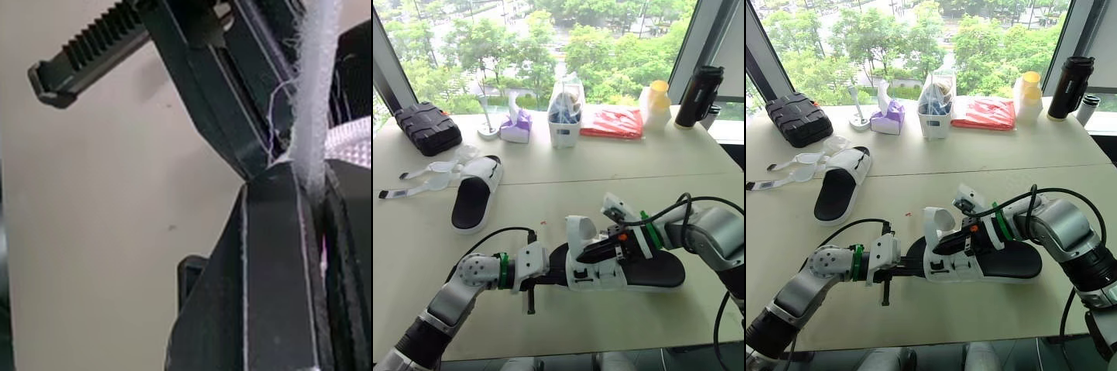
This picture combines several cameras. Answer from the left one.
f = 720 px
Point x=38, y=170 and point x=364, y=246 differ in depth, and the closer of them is point x=364, y=246.
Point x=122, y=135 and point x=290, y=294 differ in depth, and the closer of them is point x=290, y=294.
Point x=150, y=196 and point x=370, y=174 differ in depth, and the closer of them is point x=370, y=174.
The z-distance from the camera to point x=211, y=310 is 7.1 centimeters.
